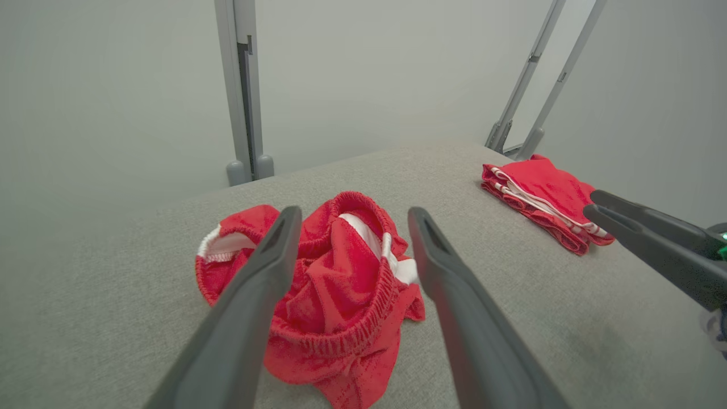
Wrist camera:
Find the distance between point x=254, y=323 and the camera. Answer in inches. Depth: 2.5 inches.
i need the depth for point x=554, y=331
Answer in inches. It's roughly 10.2 inches from the lens.
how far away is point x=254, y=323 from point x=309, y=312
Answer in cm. 8.8 centimetres
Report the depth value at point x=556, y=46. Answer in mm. I'd estimate 948 millimetres.
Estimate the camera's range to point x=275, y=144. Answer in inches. Its depth is about 26.3 inches.
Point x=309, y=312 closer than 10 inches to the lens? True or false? true
